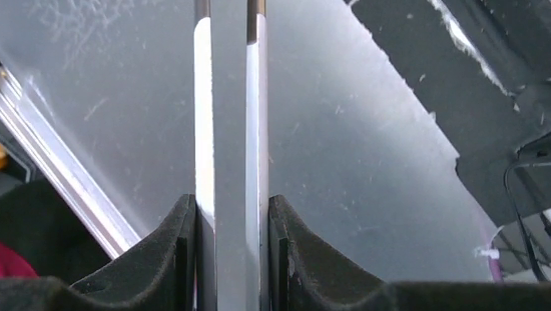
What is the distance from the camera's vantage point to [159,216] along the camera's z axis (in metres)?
0.528

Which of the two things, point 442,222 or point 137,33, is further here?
point 137,33

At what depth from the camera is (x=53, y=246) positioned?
0.894 m

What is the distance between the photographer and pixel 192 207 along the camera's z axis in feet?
0.412

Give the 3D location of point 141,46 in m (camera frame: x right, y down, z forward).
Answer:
(-0.136, -0.111, 0.429)

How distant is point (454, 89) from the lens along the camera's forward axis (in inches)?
12.82

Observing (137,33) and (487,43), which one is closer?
(487,43)

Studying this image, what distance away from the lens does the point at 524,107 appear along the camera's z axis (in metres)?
0.313

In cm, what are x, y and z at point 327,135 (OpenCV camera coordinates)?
(4.4, -1.7, 38.5)

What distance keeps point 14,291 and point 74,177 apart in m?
0.595

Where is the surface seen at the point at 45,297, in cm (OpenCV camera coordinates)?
(-1.9, 1.2, 3.3)

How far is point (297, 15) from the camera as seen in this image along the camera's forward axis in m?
0.352

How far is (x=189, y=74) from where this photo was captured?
1.373 ft

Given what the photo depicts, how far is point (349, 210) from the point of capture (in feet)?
1.338

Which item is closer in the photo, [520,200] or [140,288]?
[140,288]

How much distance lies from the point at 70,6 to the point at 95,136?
0.504ft

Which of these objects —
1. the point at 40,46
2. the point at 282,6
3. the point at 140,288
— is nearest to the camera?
the point at 140,288

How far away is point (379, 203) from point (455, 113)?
0.104 meters

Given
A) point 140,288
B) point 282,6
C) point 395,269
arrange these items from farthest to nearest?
1. point 395,269
2. point 282,6
3. point 140,288

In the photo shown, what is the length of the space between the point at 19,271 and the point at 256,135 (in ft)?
2.879

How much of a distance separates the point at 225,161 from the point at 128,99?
132 mm

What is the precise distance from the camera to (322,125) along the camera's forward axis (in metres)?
0.383

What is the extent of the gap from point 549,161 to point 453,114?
0.238 feet
